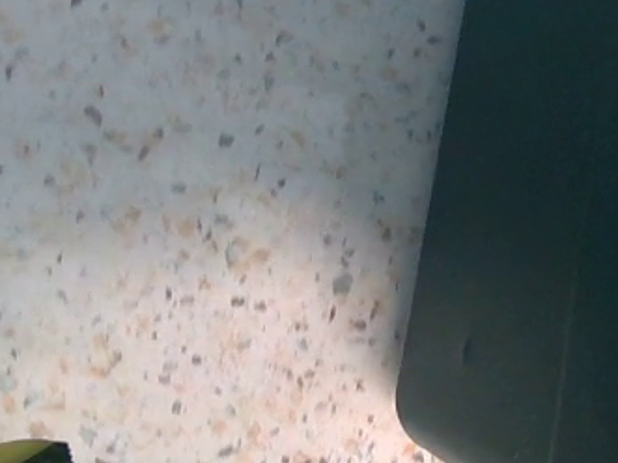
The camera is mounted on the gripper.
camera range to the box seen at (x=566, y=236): 10.7 cm
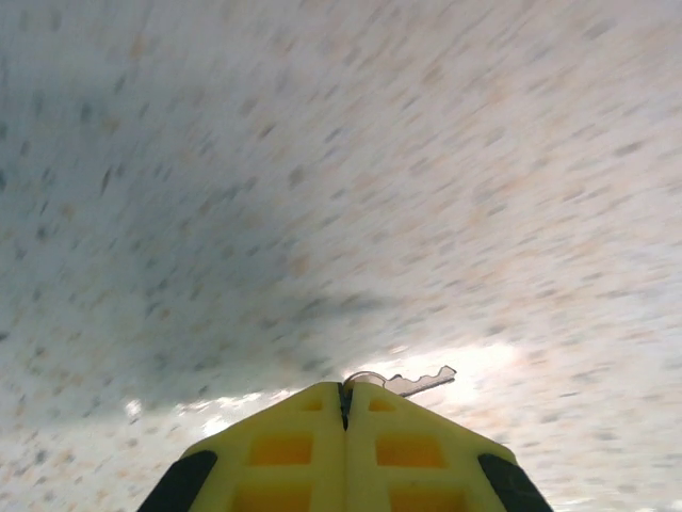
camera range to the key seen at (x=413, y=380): 12.7 cm
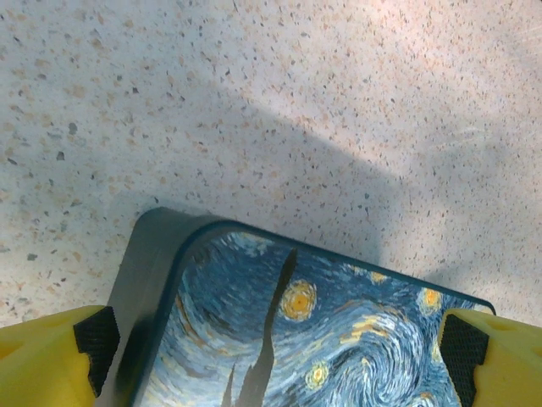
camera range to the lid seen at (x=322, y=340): 10.5 cm
